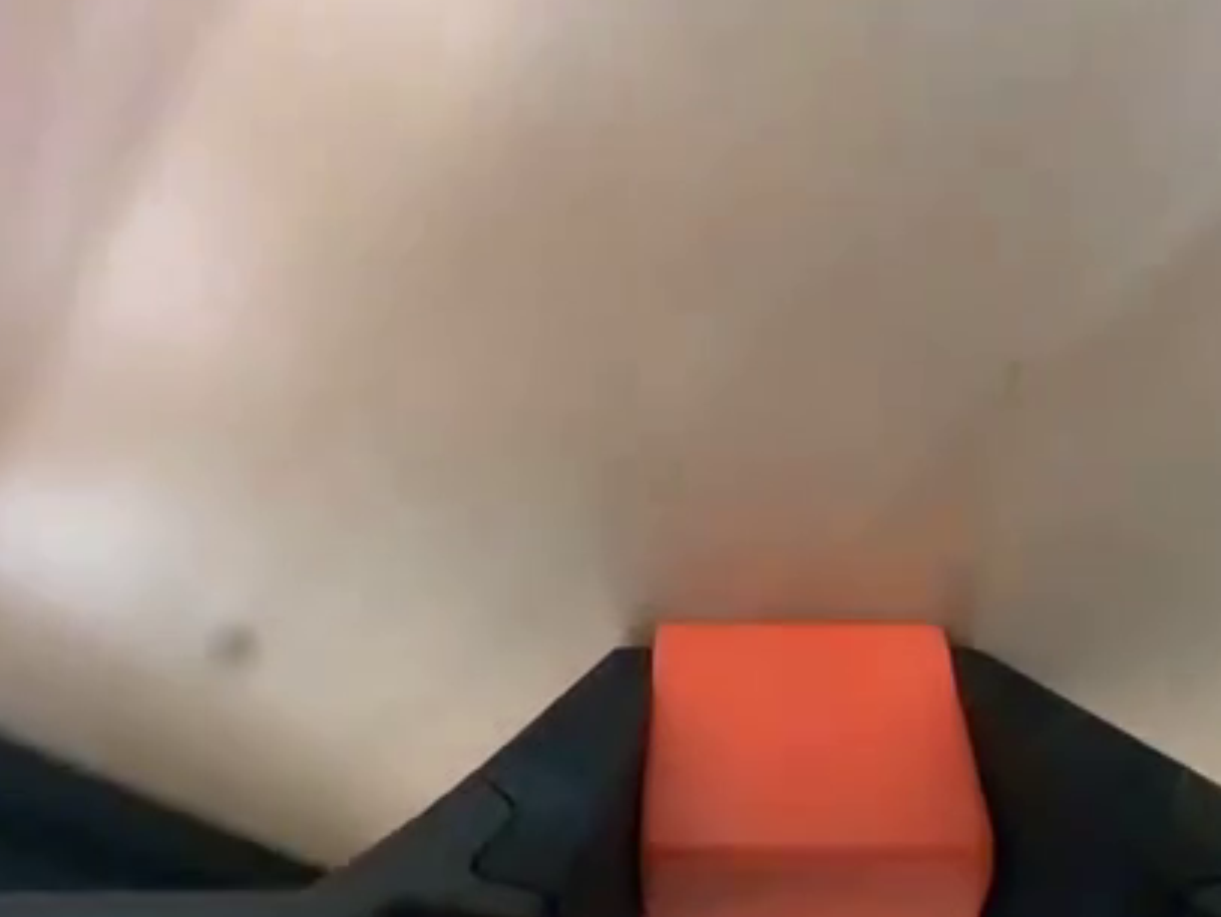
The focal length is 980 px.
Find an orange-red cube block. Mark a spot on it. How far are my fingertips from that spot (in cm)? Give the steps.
Where the fingertips would meet: at (784, 697), depth ≈ 11.0 cm
Orange-red cube block: at (807, 786), depth ≈ 8.3 cm
Ahead = object depth - fingertip depth = 8.3 - 11.0 = -2.7 cm
Right of the fingertips ≈ 0.0 cm
Down from the fingertips ≈ 0.3 cm
Distance = √(ahead² + right² + down²) = √((-2.7)² + 0.0² + 0.3²) = 2.7 cm
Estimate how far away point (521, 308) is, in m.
0.075
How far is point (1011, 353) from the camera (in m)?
0.074
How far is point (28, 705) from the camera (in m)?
0.105
